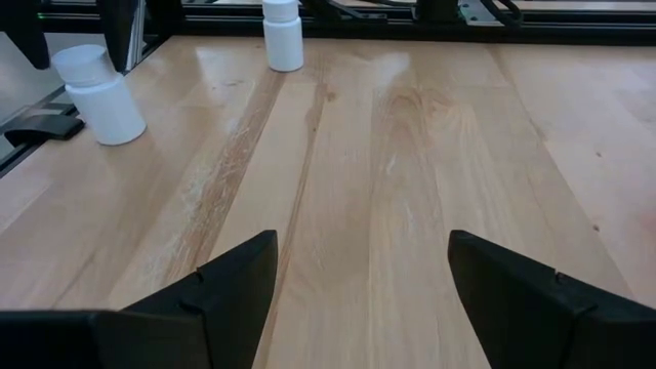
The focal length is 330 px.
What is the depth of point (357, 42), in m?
0.429
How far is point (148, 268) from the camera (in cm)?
19.1
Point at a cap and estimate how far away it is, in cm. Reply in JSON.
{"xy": [83, 63], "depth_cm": 23.4}
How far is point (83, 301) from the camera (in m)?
0.176
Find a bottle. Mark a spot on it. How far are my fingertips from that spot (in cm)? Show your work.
Where the fingertips would meet: at (361, 243), depth ≈ 10.9 cm
Bottle: at (96, 88), depth ≈ 24.6 cm
Forward = object depth − fingertip depth = 24.6 − 10.9 = 13.7 cm
Right of the fingertips ≈ -18.6 cm
Down from the fingertips ≈ -9.2 cm
Straight-line distance = √(forward² + right² + down²) = √(13.7² + (-18.6)² + (-9.2)²) = 24.9 cm
